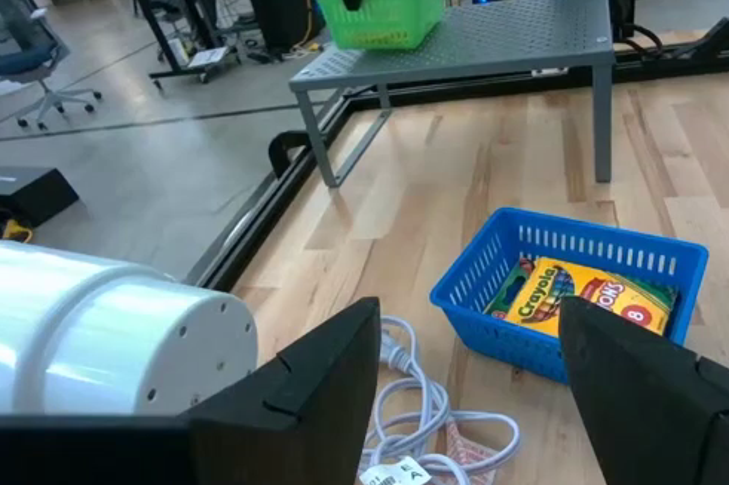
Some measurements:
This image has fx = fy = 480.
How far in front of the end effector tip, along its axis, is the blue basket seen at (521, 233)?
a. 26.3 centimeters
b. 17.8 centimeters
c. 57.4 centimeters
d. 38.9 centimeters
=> a
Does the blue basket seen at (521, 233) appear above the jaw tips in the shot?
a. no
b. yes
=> b
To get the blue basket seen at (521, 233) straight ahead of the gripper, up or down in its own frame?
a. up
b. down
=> b
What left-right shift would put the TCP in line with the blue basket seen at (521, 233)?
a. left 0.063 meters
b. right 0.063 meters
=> b
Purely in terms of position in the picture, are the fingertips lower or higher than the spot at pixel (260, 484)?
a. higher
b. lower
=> a
